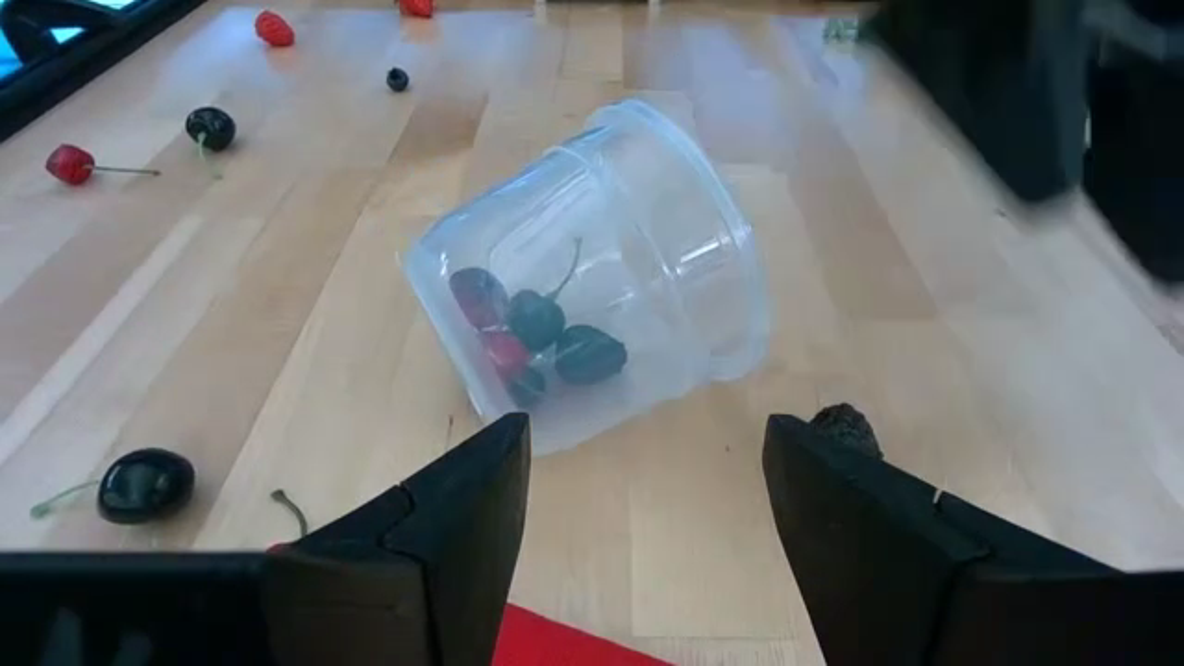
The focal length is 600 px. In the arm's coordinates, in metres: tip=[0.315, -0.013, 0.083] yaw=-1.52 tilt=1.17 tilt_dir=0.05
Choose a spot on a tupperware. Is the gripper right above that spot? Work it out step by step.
Tupperware: at (611, 278)
Spot straight below the gripper: (629, 635)
Gap right in the image ≈ -0.007 m
Gap up in the image ≈ 0.063 m
Image right, in the arm's axes = (cos(yaw), sin(yaw)) = (cos(-1.52), sin(-1.52)) = (0.051, -0.999)
Image up, in the arm's axes = (-sin(yaw), cos(yaw)) = (0.999, 0.051)
Move = gap right × image right + gap up × image up = -0.007 × (0.051, -0.999) + 0.063 × (0.999, 0.051) = (0.063, 0.010) m
New position = tip + move = (0.315, -0.013) + (0.063, 0.010) = (0.378, -0.003) m
Length of the move = √(0.063² + 0.010²) = 0.064 m
Lined up (within 0.02 m)? 0.064 ≥ 0.02, so no
